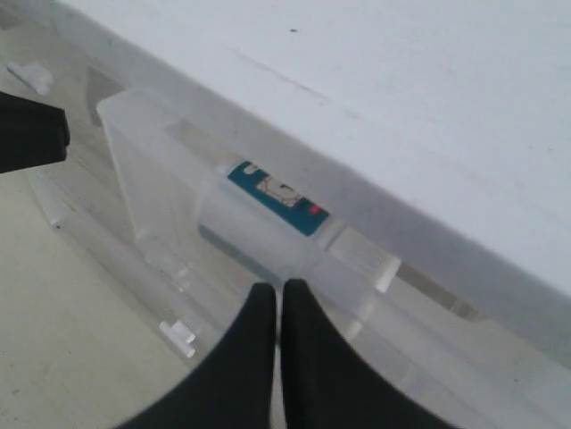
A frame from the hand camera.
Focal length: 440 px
1. Tell me how far into the scene the point at [281, 348] sits, measured from the camera.
A) 105 millimetres
B) 51 millimetres
A) 105 millimetres
2. please estimate depth for the point at [33, 116]
A) 342 millimetres
B) 111 millimetres
C) 194 millimetres
C) 194 millimetres
3. Of the point at [108, 288] and the point at [96, 15], which has the smaller depth?
A) the point at [96, 15]
B) the point at [108, 288]
A) the point at [96, 15]
4. Estimate depth: the point at [486, 222].
A) 86 millimetres
B) 123 millimetres
A) 86 millimetres
